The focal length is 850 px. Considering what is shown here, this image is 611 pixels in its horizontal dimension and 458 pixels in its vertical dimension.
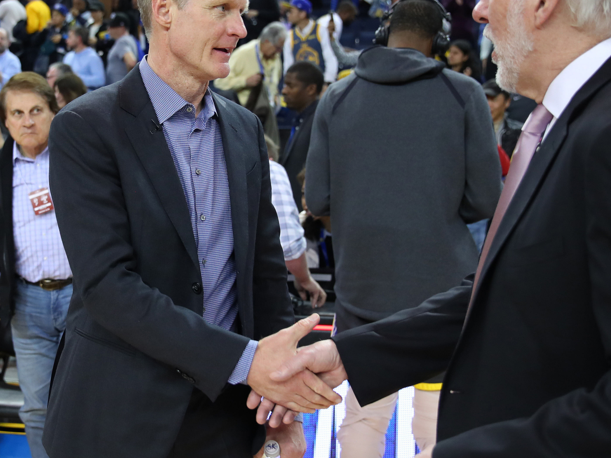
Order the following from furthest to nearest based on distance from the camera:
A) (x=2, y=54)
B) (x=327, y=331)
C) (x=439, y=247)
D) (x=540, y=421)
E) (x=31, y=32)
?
(x=31, y=32)
(x=2, y=54)
(x=327, y=331)
(x=439, y=247)
(x=540, y=421)

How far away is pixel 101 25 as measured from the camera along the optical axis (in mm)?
9452

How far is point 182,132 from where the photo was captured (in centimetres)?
192

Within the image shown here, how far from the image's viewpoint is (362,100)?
303 centimetres

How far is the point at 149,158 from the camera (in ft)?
5.96

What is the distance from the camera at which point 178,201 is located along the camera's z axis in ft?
5.93

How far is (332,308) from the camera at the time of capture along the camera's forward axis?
4.04 meters

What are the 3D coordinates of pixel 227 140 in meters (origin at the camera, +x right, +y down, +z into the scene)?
(-0.18, -0.21, 1.99)

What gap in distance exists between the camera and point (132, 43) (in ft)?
27.8

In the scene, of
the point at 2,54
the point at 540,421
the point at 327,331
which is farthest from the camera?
the point at 2,54

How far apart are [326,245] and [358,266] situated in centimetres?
261

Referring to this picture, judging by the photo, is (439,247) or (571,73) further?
(439,247)

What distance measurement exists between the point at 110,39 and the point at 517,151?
8107 millimetres

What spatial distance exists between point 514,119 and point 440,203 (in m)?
3.05

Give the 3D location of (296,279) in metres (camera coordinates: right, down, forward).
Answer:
(-0.04, 0.22, 3.71)

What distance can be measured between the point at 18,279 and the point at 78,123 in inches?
71.5

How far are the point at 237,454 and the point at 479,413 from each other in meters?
0.78

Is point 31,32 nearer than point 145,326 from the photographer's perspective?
No

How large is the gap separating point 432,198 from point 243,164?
3.61 ft

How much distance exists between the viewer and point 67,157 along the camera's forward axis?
180 cm

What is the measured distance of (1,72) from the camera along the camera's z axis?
8.45m

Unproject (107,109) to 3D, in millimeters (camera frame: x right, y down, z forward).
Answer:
(-433, -262, 1838)

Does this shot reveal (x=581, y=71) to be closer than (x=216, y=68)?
Yes
